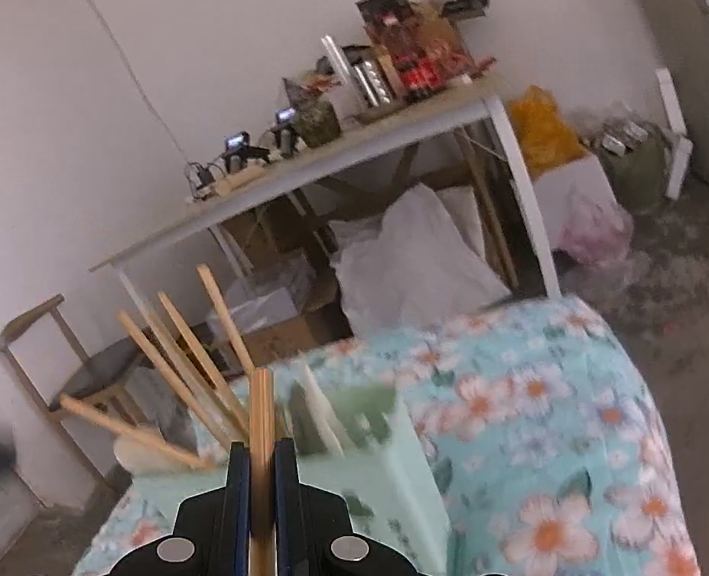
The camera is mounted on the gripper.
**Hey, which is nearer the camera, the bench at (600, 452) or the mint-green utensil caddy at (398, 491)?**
the mint-green utensil caddy

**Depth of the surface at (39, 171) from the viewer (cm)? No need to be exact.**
Close to 163 centimeters.

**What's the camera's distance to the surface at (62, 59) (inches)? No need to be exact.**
That's 73 inches.

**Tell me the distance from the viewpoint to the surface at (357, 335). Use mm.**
The depth is 1502 millimeters.

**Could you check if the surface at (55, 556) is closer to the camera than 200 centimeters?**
Yep.

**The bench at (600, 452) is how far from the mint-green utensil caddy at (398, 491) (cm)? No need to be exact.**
I get 17 centimeters.

